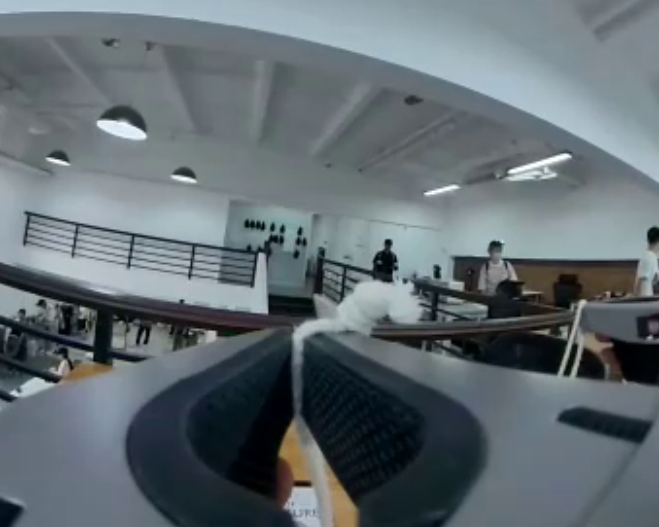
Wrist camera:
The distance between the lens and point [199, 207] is 587.1 cm.
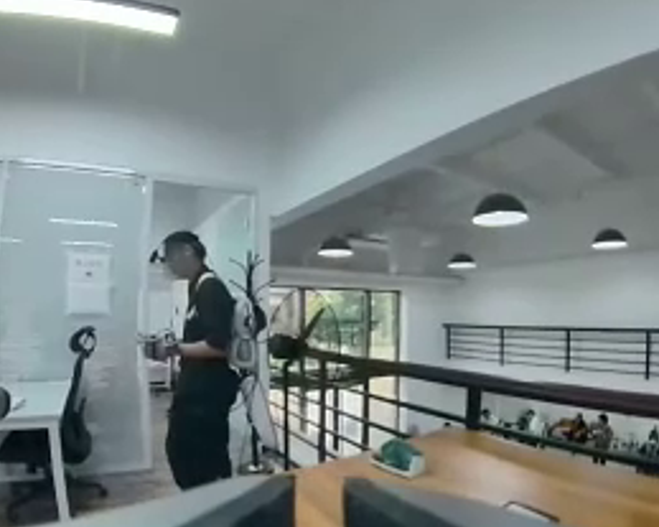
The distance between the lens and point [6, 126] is 216.9 cm.
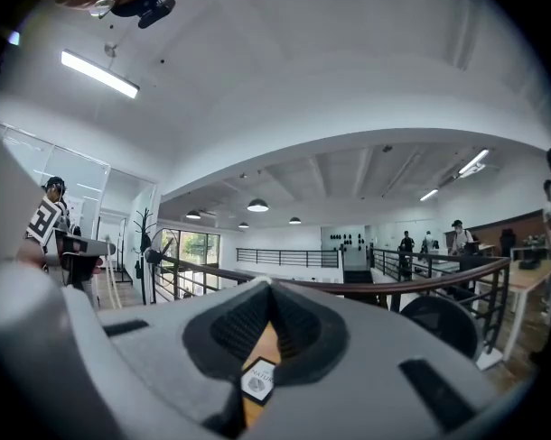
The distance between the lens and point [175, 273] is 171.7 cm.
